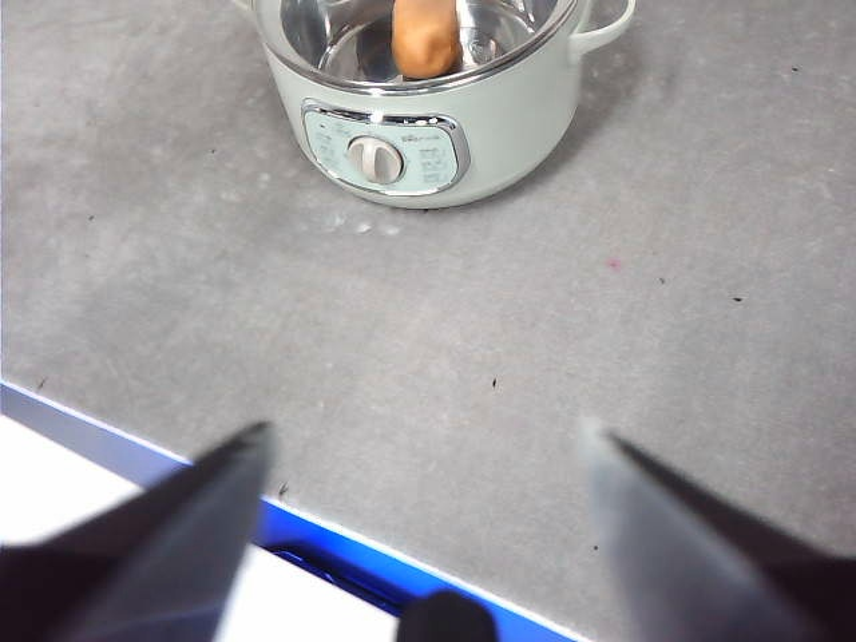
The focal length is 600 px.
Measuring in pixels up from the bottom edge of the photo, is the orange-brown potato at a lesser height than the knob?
no
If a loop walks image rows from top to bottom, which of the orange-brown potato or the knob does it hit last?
the knob
